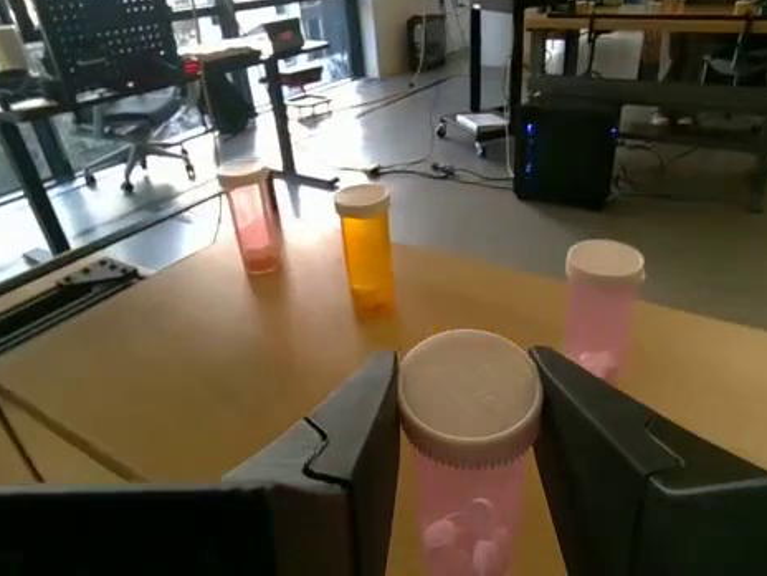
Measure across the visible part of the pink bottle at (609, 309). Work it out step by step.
True span ≈ 2.2 cm
Edge pixels: (569, 309), (632, 310)
Span in pixels = √((632 - 569)² + (310 - 309)²) = 63 px
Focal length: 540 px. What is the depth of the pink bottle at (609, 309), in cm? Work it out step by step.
Distance = focal length · true span / span in pixels = 540 · 2.2 / 63 = 18.9 cm
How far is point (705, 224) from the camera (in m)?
2.50
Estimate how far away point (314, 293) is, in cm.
29.0
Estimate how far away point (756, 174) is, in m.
2.59
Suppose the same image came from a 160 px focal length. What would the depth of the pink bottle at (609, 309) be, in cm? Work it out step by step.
Distance = focal length · true span / span in pixels = 160 · 2.2 / 63 = 5.6 cm
